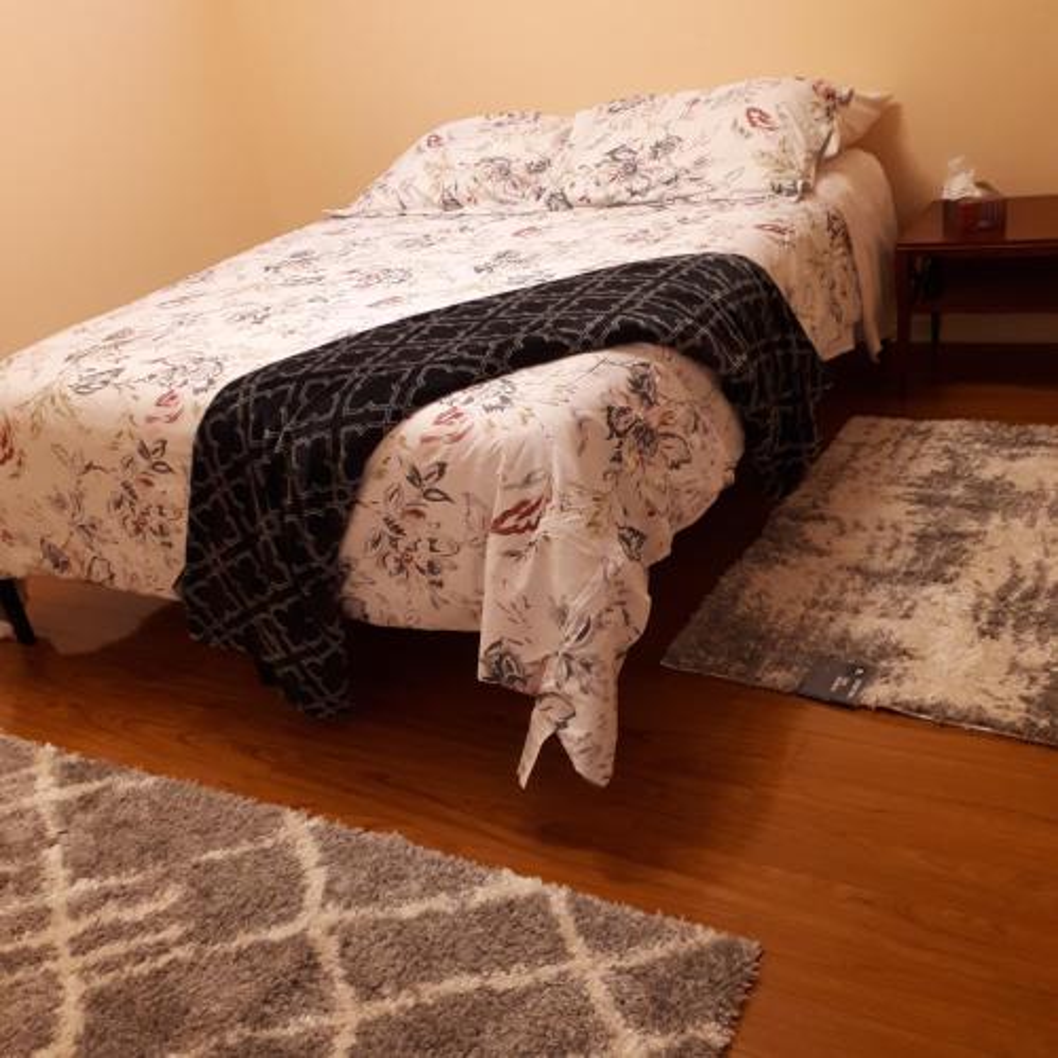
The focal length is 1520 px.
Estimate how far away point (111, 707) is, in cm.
315.6
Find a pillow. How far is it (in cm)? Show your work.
Position in the image: (701, 142)
Edges: (568, 163), (832, 123)
Span in the image = sqrt((832 - 568)^2 + (163 - 123)^2) = 267 px
Real span ≈ 67.7 cm
Distance = focal length * real span / span in the image = 1520 * 67.7 / 267 = 385.4 cm
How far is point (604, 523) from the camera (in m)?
2.61
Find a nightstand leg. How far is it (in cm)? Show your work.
Position in the image: (904, 320)
Edges: (902, 398), (904, 252)
Span in the image = sqrt((904 - 902)^2 + (398 - 252)^2) = 146 px
Real span ≈ 36.1 cm
Distance = focal length * real span / span in the image = 1520 * 36.1 / 146 = 375.8 cm
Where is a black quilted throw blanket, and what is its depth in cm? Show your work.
Position in the image: (407, 369)
Edges: (178, 585), (775, 293)
Span in the image = sqrt((775 - 178)^2 + (585 - 293)^2) = 665 px
Real span ≈ 123.6 cm
Distance = focal length * real span / span in the image = 1520 * 123.6 / 665 = 282.5 cm
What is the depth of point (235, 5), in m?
4.84
